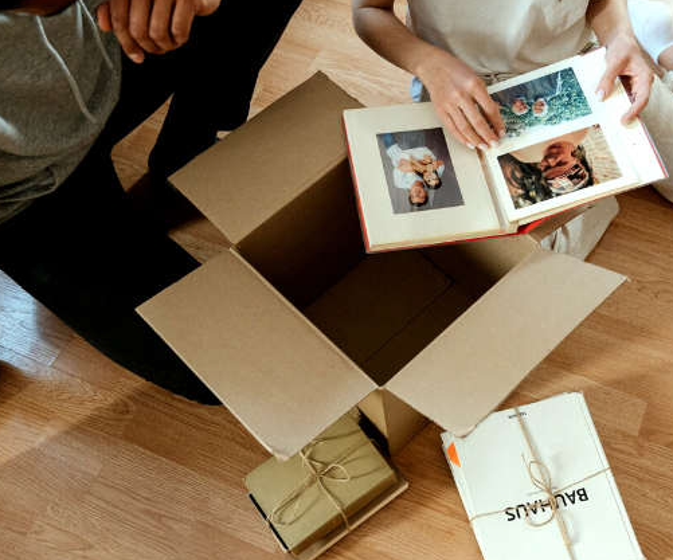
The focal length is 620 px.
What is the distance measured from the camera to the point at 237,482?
985mm

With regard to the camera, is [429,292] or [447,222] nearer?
[447,222]

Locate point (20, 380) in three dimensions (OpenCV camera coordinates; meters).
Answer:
(-0.54, 0.17, 1.08)

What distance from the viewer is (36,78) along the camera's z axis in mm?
697

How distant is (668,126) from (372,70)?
22.7 inches

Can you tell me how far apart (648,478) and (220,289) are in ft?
2.33

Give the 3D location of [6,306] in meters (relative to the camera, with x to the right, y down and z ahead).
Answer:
(-0.59, 0.05, 1.13)

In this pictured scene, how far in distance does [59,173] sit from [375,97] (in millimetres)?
678

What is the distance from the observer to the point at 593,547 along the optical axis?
0.85m

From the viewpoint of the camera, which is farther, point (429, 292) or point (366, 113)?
point (429, 292)

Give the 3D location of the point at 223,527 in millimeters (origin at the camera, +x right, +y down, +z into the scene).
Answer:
(-171, 376, 961)

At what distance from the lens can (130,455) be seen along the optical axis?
101 centimetres

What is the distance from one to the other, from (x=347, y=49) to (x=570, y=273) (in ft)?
2.81

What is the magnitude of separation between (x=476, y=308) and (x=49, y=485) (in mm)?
761

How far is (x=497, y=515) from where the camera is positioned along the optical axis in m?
0.88

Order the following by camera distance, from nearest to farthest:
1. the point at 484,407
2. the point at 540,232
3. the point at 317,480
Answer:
the point at 484,407, the point at 540,232, the point at 317,480

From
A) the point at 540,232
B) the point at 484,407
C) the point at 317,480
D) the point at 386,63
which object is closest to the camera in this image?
the point at 484,407

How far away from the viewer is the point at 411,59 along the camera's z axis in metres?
0.82

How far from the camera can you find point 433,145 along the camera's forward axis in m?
0.76

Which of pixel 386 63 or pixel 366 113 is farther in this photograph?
pixel 386 63

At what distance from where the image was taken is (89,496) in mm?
992

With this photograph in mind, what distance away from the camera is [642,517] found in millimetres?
917

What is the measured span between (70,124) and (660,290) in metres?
0.95
